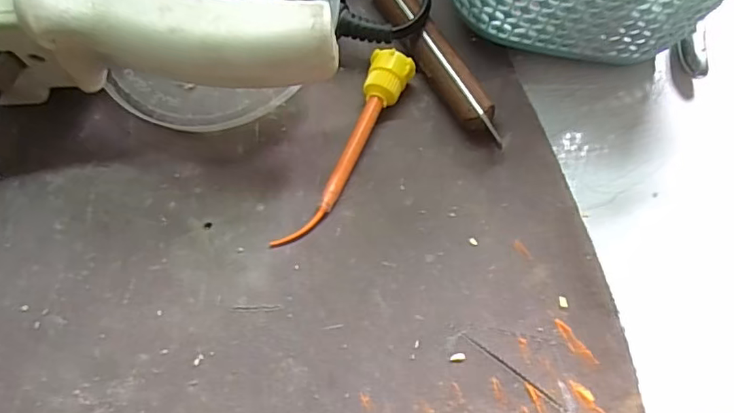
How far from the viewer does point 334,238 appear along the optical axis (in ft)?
0.630

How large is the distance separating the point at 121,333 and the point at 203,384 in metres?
0.031

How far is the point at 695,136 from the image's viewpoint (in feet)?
0.733

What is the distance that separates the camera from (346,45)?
0.229 m

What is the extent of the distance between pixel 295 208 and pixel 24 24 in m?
0.102

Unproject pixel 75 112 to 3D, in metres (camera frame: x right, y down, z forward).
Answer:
(-0.115, -0.037, 0.214)

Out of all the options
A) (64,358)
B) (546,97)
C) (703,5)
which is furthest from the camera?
(546,97)

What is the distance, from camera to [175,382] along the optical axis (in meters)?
0.167

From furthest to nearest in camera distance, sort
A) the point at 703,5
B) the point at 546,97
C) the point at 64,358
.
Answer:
1. the point at 546,97
2. the point at 703,5
3. the point at 64,358

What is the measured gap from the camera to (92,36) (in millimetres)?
175

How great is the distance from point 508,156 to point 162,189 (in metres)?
0.130

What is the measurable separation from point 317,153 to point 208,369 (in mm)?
87

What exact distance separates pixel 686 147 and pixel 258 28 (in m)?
0.174

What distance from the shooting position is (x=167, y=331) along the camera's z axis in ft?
0.571

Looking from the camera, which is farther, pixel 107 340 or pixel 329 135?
pixel 329 135

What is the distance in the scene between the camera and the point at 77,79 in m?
0.190

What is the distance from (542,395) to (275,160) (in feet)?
0.406

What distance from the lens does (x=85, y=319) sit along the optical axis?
0.174 meters

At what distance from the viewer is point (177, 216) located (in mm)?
194

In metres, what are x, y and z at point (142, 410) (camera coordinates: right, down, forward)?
(-0.067, 0.061, 0.163)

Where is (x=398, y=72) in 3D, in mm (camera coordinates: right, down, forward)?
(12, -53, 213)

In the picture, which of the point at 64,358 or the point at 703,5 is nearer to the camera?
the point at 64,358

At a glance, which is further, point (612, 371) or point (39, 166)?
point (39, 166)
